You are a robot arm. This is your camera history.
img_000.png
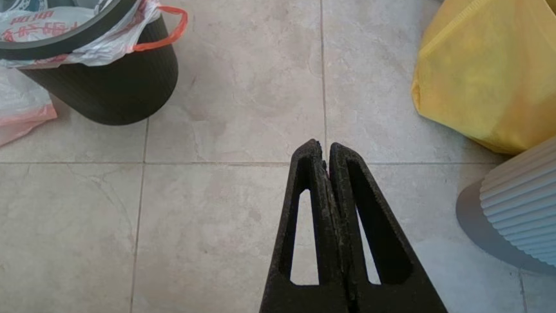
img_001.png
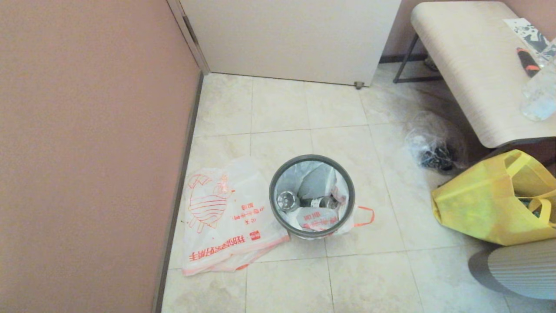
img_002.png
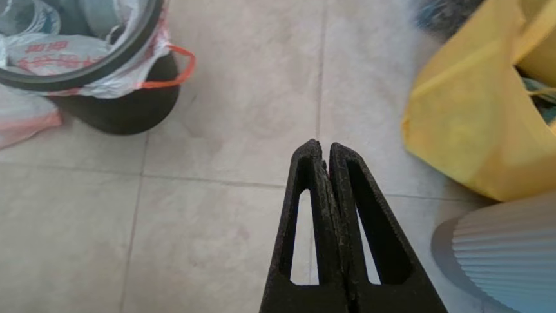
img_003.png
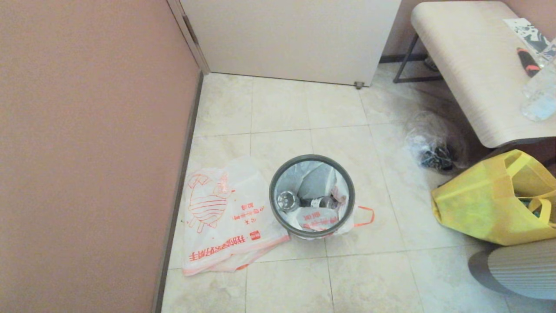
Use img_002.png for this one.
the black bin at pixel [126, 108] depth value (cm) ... 63
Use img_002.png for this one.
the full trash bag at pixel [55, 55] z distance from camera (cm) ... 50
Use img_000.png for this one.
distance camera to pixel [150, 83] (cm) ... 64
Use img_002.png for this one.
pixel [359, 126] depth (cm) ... 77
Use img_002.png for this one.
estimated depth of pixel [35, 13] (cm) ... 55
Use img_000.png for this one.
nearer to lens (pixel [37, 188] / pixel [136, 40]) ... pixel [136, 40]
